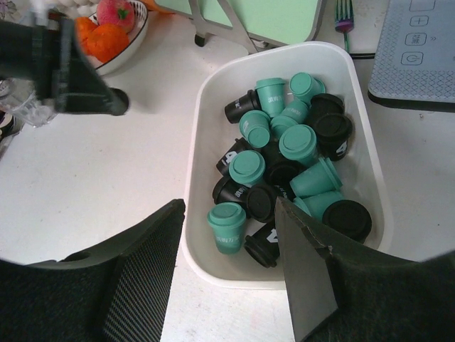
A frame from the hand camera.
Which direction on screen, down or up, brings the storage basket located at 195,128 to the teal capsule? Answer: Down
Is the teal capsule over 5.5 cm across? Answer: No
